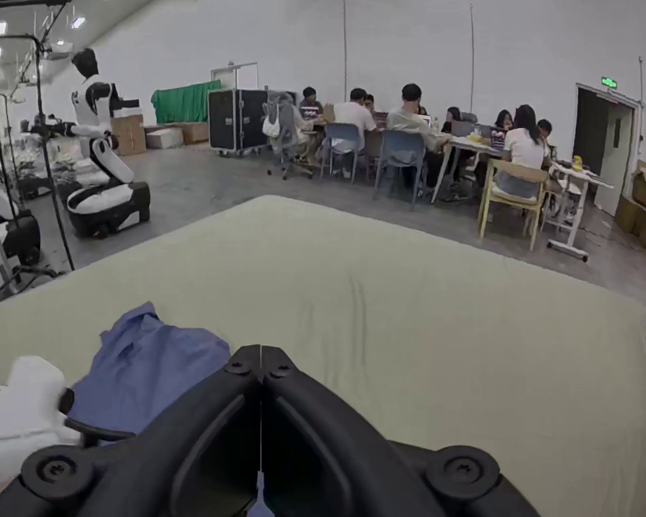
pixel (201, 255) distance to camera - 0.89 meters
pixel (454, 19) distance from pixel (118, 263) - 5.85 meters
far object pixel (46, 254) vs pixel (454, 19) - Pixel (454, 19)
